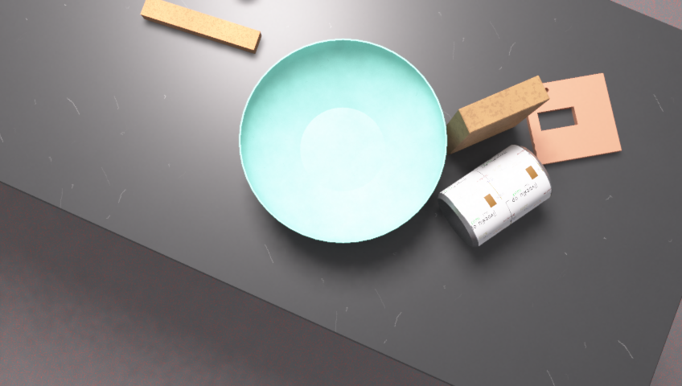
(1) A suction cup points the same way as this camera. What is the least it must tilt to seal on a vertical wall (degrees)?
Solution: 83
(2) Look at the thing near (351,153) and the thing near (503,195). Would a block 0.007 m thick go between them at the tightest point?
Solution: yes
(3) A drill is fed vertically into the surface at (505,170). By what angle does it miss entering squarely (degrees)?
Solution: 29
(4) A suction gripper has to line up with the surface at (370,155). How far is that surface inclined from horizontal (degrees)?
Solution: 0
